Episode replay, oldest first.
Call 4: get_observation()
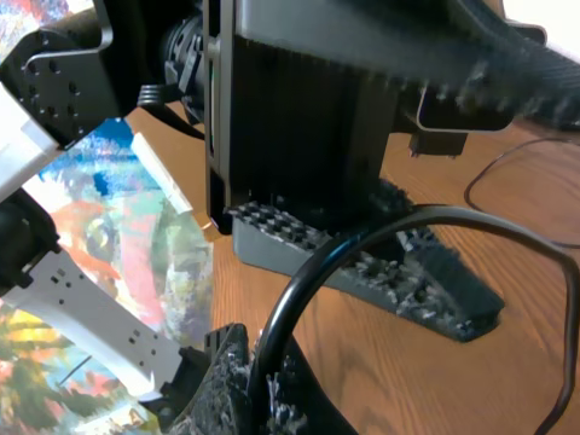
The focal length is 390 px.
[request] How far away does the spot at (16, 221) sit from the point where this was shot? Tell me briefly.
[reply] Around 343 mm.
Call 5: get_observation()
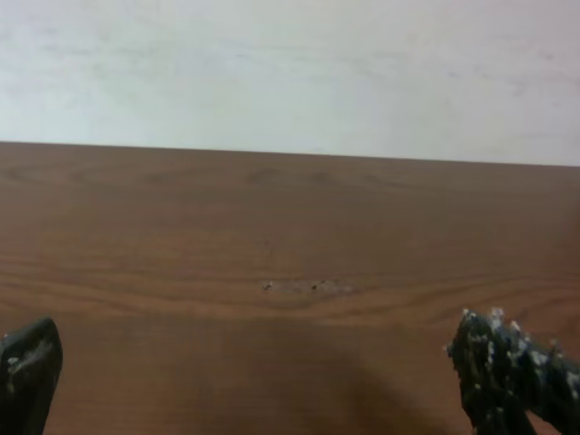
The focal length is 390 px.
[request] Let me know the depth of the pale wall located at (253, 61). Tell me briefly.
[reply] 542 mm from the camera.
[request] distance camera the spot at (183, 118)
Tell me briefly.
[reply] Roughly 575 mm.
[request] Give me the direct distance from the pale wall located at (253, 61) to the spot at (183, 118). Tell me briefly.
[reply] About 134 mm.
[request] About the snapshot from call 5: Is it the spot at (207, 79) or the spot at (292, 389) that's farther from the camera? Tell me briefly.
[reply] The spot at (207, 79) is further.
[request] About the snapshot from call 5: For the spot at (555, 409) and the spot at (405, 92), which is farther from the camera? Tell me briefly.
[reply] The spot at (405, 92) is farther.
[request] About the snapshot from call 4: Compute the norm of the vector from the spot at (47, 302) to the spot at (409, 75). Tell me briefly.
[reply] My estimate is 394 mm.
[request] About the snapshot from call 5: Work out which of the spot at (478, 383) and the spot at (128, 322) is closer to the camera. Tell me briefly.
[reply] The spot at (478, 383), I think.
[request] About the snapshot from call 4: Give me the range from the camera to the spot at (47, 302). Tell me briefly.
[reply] Close to 356 mm.
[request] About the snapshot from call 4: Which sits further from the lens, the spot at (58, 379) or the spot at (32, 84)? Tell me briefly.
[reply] The spot at (58, 379) is farther.
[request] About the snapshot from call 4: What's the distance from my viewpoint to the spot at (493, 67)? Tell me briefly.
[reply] About 70 mm.
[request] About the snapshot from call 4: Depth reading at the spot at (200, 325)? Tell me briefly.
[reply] The camera is 1171 mm from the spot at (200, 325).
